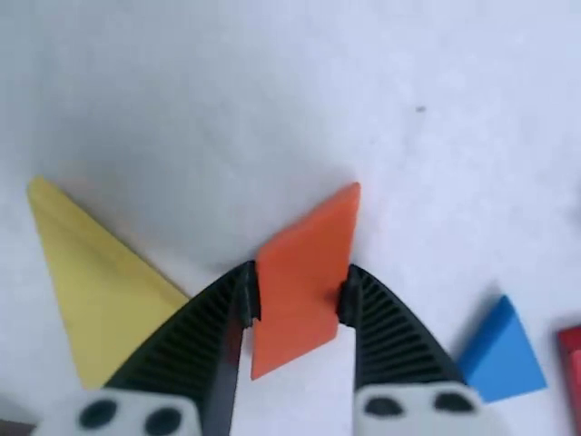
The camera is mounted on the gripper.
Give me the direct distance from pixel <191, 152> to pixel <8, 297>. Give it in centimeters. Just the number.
8.5
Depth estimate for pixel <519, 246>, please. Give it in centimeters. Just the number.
11.1
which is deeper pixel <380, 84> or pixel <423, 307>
pixel <423, 307>
